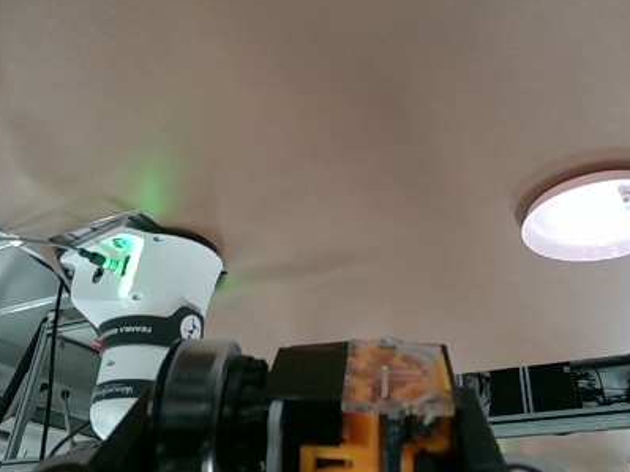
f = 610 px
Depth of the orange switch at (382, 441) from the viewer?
roughly 12.7 centimeters
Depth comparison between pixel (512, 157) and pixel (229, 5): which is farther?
pixel (512, 157)
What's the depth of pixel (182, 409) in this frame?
roughly 13.5 centimeters
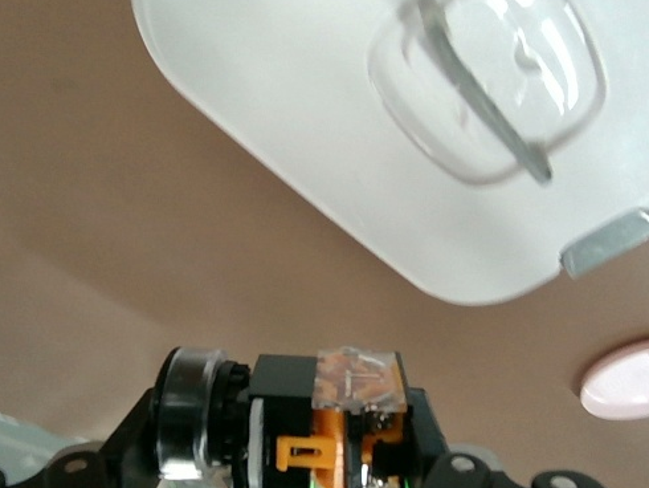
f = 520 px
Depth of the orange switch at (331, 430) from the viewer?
roughly 12.7 centimeters
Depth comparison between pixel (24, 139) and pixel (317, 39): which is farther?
pixel (24, 139)
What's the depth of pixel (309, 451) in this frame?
roughly 12.8 centimeters
